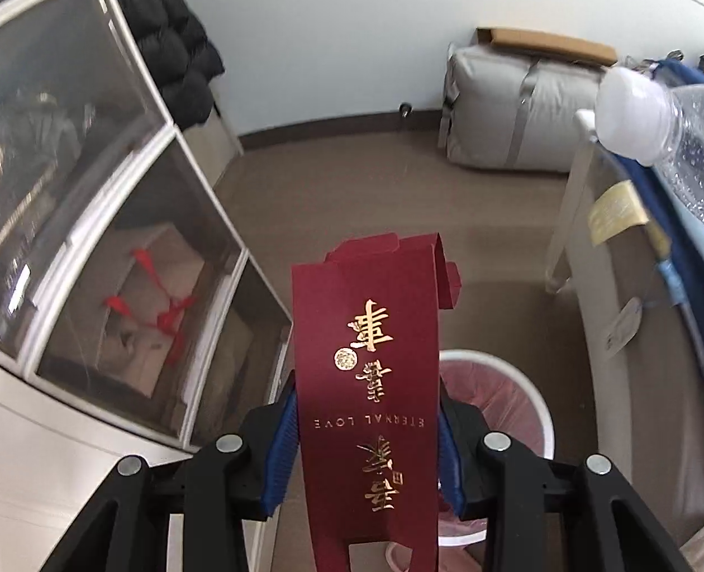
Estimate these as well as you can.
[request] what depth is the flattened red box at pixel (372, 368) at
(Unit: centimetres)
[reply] About 10 centimetres
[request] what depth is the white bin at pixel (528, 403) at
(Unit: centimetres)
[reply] About 39 centimetres
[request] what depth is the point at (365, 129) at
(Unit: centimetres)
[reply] About 128 centimetres
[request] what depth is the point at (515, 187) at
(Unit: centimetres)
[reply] About 97 centimetres
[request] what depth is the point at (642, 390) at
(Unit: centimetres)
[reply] About 27 centimetres
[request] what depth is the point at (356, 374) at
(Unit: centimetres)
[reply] About 10 centimetres
